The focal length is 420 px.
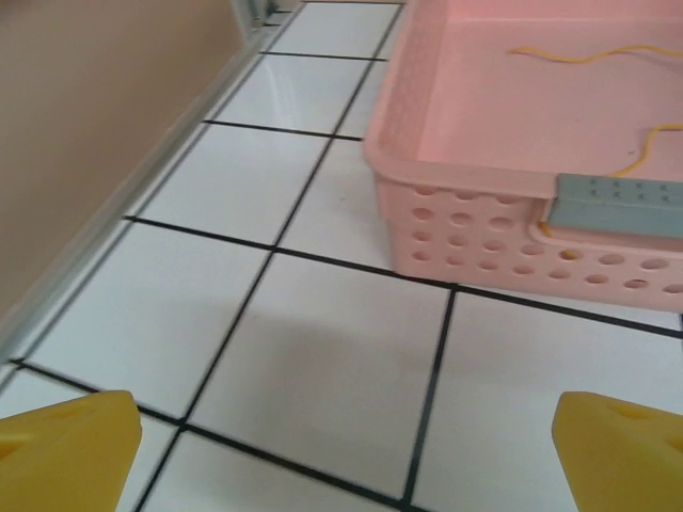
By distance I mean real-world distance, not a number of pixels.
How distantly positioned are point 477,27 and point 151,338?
0.338m

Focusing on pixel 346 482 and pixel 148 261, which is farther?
pixel 148 261

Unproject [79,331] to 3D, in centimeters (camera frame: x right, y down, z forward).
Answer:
(-13.7, 3.8, 22.0)

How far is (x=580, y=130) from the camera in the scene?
25.8cm

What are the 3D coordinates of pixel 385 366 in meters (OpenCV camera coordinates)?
(0.021, 0.048, 0.189)

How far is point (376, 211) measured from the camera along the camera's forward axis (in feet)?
0.800

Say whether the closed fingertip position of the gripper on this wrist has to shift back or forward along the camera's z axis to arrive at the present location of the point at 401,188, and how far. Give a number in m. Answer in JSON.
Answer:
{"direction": "forward", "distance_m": 0.058}

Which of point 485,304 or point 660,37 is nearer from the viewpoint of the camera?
point 485,304

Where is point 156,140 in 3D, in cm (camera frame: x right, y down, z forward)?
(-15.2, -9.8, 35.0)

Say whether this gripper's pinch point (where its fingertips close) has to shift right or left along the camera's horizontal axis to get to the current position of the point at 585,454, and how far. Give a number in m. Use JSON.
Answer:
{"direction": "right", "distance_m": 0.048}

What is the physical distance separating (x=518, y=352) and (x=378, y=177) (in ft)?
0.331

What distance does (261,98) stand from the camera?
1.082 feet

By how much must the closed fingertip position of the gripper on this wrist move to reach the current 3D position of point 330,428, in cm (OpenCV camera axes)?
(-0.5, 3.7, 8.2)

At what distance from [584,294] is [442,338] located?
66mm

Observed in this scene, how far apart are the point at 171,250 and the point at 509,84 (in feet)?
0.826

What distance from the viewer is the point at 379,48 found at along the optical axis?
13.90 inches

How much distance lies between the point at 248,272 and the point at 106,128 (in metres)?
0.192

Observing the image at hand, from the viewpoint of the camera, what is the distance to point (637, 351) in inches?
7.03

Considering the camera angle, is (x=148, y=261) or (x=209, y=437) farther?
(x=148, y=261)

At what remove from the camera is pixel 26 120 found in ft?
0.889

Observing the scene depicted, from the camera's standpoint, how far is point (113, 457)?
0.086m

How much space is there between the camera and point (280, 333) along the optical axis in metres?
0.205

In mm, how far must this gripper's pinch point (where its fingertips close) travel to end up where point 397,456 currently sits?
88

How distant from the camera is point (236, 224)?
25.2cm

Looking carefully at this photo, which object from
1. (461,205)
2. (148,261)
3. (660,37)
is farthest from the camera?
(660,37)

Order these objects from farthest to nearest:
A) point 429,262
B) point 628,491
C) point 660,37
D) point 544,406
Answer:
1. point 660,37
2. point 429,262
3. point 544,406
4. point 628,491

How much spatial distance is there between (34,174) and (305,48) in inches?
9.22
